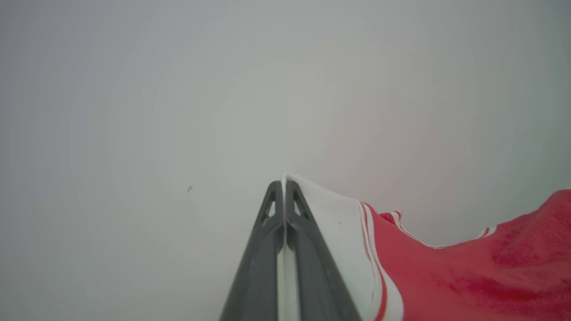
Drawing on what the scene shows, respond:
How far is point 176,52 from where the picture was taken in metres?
0.281

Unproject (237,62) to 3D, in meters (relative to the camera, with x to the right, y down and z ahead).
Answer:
(-0.065, -0.125, 0.296)

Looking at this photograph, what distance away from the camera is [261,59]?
0.997 ft

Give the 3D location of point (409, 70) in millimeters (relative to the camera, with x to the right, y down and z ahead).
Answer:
(195, -131, 337)

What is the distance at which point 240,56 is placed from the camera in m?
0.297

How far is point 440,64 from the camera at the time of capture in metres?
0.341

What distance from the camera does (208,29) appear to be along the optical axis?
0.288m

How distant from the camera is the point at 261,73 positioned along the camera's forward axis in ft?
0.999

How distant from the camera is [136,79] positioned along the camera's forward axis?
0.886 feet

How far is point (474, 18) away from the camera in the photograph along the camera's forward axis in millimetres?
340

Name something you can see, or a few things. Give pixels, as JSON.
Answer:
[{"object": "garment", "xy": [469, 276]}]

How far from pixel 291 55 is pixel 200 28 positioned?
0.126 meters
